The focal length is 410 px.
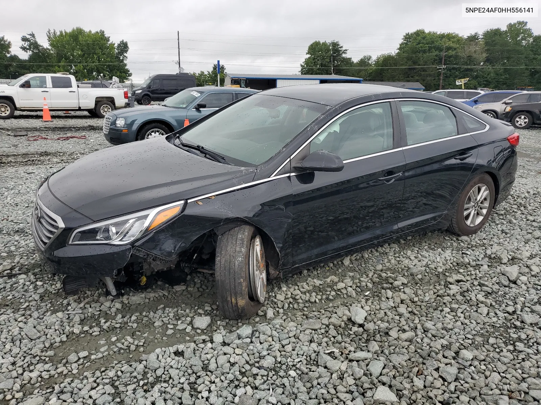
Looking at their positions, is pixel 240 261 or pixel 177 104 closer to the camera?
pixel 240 261

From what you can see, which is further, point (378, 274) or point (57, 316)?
point (378, 274)

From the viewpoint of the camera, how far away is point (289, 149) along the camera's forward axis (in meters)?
3.03

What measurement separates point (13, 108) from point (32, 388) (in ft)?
54.9

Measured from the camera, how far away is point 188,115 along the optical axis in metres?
9.38

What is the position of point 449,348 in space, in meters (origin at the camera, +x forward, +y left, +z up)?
(2.69, -1.18, -0.97)

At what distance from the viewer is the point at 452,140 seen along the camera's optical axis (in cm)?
396

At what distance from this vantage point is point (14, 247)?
3914 millimetres

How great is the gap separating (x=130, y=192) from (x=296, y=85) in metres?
2.24

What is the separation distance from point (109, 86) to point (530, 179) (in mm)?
20816

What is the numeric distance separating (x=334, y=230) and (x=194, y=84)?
90.8 feet

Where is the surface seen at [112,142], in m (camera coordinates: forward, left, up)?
(8.72, 3.38, 1.29)

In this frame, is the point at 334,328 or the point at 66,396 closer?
the point at 66,396

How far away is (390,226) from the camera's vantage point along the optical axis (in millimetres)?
3609

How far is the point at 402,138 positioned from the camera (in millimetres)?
3613

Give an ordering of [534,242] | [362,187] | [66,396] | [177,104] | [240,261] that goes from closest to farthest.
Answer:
[66,396], [240,261], [362,187], [534,242], [177,104]

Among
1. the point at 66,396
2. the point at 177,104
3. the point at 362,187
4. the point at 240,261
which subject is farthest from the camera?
the point at 177,104

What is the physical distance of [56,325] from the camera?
2762mm

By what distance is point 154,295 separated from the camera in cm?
313

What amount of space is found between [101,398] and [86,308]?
897mm

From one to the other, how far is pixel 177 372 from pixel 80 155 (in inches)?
296

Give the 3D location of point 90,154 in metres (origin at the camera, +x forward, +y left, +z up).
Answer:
(3.73, 1.65, 0.44)

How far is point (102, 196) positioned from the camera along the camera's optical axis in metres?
2.67
